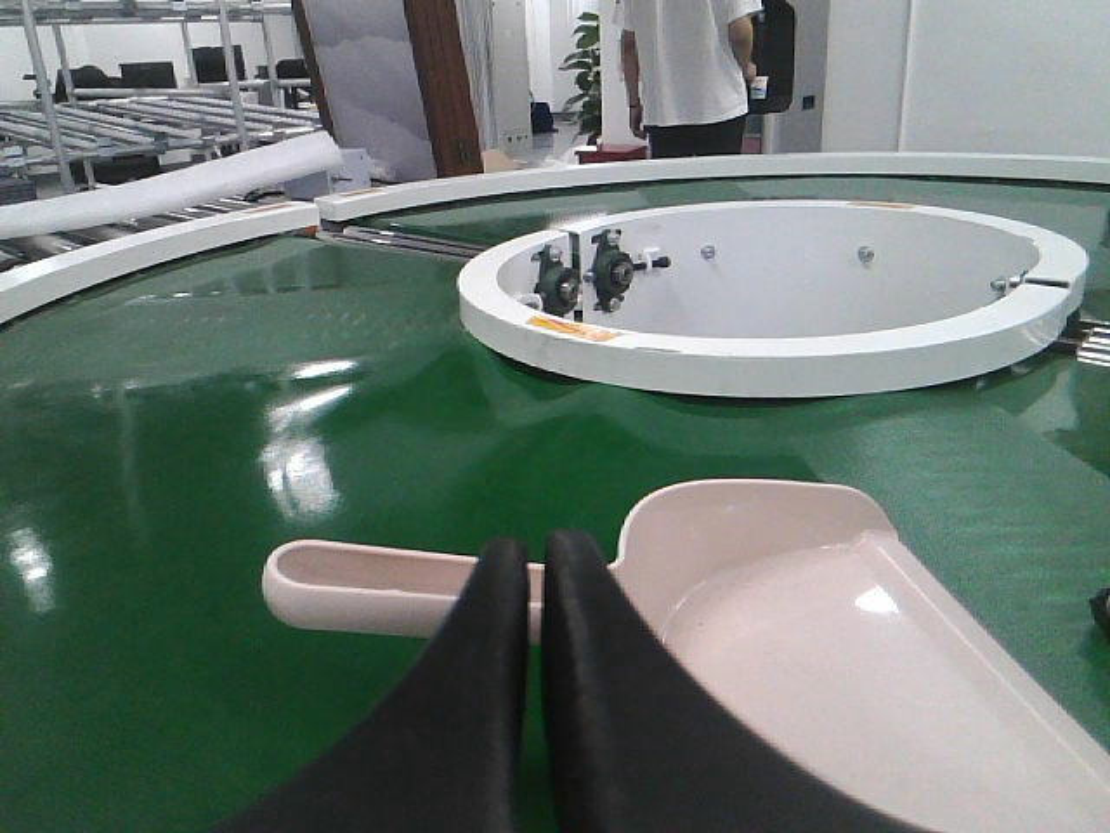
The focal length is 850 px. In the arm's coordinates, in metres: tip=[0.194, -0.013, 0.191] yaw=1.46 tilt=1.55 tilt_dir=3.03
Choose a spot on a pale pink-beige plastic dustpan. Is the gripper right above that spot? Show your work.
Pale pink-beige plastic dustpan: at (833, 641)
Going straight down, the gripper lands at: (538, 593)
Gap right in the image ≈ 0.121 m
Gap up in the image ≈ 0.195 m (measured parallel to the ground, though from here the point appears below the landing spot)
Image right, in the arm's axes = (cos(yaw), sin(yaw)) = (cos(1.46), sin(1.46)) = (0.111, 0.994)
Image up, in the arm's axes = (-sin(yaw), cos(yaw)) = (-0.994, 0.111)
Move = gap right × image right + gap up × image up = 0.121 × (0.111, 0.994) + 0.195 × (-0.994, 0.111) = (-0.180, 0.142) m
Goal = tip + move = (0.194, -0.013) + (-0.180, 0.142) = (0.014, 0.129) m
Distance to move = √((-0.180)² + 0.142²) = 0.229 m
Lined up (within 0.02 m)? 0.229 ≥ 0.02, so no
